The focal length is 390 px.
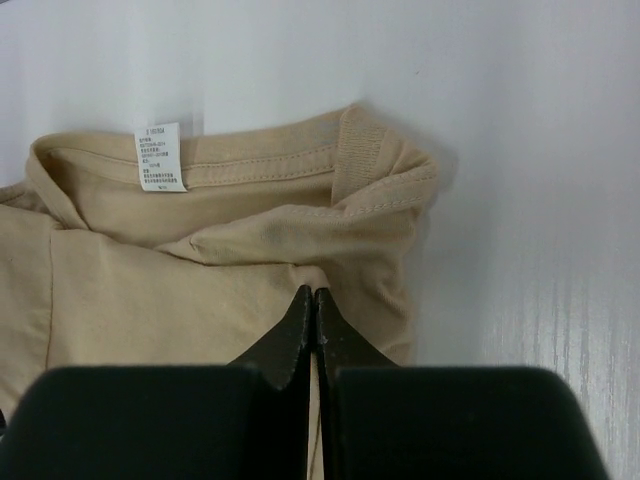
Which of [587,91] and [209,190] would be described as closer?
[587,91]

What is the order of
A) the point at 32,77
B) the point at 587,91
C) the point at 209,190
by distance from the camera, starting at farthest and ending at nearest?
the point at 32,77 > the point at 209,190 > the point at 587,91

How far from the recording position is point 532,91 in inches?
5.29

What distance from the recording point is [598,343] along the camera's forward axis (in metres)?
0.13

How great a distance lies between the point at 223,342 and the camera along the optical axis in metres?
0.18

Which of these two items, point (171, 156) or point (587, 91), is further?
point (171, 156)

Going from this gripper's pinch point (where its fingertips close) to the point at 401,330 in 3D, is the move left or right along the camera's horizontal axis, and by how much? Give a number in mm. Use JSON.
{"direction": "right", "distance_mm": 34}

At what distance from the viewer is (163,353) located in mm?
193

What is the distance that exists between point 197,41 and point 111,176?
3.32 inches

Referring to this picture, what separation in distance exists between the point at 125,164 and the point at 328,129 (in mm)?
114

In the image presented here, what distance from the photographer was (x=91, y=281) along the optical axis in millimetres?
209

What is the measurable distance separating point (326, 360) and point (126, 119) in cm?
18.9

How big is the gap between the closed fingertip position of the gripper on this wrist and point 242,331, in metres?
0.05

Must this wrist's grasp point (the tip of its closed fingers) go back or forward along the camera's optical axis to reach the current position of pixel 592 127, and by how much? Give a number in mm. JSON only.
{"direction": "back", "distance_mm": 21}

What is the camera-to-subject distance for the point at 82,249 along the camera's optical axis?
212 millimetres

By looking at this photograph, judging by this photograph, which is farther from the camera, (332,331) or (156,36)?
(156,36)

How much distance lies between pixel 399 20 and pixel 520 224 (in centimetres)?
9.1

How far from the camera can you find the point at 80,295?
0.695 ft

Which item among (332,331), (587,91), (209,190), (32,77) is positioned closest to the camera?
(332,331)

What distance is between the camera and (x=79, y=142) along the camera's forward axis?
0.21m

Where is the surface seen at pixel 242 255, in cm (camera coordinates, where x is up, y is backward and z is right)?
(-0.6, -17.5, -3.4)

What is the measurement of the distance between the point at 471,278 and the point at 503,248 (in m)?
0.01

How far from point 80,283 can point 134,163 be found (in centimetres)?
7.3

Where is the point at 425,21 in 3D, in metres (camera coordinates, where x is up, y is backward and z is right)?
(0.084, -0.148, 0.041)

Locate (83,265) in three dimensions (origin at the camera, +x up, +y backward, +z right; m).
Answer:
(-0.013, -0.211, -0.128)

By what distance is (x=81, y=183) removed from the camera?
8.60 inches

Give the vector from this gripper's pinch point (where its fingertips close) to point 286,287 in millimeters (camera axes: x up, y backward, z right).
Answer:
(1, -18, -12)
